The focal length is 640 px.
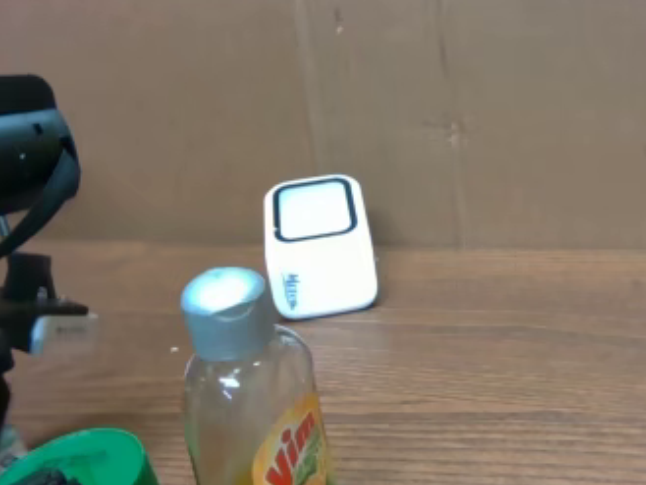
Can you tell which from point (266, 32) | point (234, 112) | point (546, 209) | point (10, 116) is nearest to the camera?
point (10, 116)

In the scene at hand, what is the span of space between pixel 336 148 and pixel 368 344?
0.246 metres

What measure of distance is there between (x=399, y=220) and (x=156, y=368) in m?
0.286

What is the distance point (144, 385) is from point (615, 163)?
44.2 centimetres

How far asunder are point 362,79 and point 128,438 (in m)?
0.431

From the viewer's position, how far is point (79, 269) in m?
0.761

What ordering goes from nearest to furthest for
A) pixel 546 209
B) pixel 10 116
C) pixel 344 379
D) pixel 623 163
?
1. pixel 10 116
2. pixel 344 379
3. pixel 623 163
4. pixel 546 209

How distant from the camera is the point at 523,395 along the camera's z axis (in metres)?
0.400

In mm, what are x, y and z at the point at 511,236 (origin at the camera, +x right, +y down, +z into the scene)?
(190, -6, 623)

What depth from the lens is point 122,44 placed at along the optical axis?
2.381ft

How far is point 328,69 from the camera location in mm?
635

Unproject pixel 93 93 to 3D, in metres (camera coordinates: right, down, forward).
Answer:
(-0.254, -0.167, 0.769)

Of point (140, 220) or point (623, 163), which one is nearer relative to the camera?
point (623, 163)

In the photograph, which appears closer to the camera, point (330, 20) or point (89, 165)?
point (330, 20)

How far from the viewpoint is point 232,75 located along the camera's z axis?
68.4 cm

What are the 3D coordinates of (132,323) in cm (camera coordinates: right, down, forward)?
(-17.0, 7.4, 60.5)

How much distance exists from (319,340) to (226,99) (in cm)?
30.7

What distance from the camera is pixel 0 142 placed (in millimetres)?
315

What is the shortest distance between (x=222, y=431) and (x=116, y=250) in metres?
0.598

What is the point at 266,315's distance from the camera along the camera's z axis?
0.242 m

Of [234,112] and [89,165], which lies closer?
[234,112]

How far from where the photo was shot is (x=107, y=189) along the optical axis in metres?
0.821

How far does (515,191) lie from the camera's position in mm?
603
